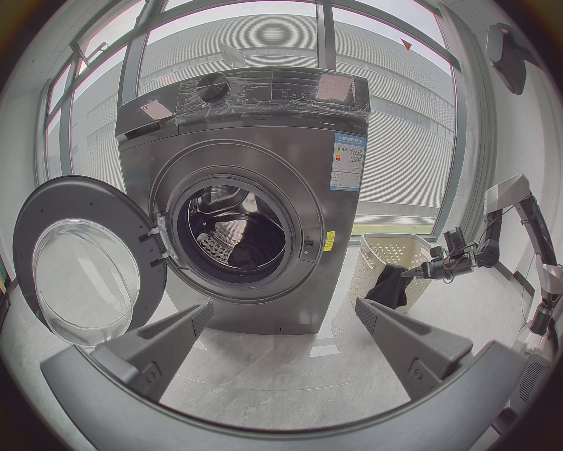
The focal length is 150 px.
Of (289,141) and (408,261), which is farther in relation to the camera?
(408,261)

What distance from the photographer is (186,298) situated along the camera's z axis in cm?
46.1

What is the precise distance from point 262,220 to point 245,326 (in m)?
0.429

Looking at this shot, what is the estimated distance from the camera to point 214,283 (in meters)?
0.423

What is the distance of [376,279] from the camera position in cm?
50.8

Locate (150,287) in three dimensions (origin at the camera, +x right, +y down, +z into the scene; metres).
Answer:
(-0.359, 0.172, 0.320)

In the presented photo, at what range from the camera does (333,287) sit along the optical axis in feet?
1.382

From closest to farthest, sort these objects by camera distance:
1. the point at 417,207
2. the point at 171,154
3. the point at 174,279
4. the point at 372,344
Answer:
1. the point at 171,154
2. the point at 174,279
3. the point at 372,344
4. the point at 417,207

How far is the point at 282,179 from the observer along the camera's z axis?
296 mm

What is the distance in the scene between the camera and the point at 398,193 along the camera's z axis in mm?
1113

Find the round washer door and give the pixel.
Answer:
(88, 264)

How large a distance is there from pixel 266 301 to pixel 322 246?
255mm

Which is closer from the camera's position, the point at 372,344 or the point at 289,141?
the point at 289,141

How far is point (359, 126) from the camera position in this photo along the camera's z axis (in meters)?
0.240

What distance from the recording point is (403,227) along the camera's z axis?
1250 mm

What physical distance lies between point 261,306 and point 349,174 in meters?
0.456

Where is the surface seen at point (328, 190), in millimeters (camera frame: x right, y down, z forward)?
(97, -69, 298)

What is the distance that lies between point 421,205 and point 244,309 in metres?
1.723
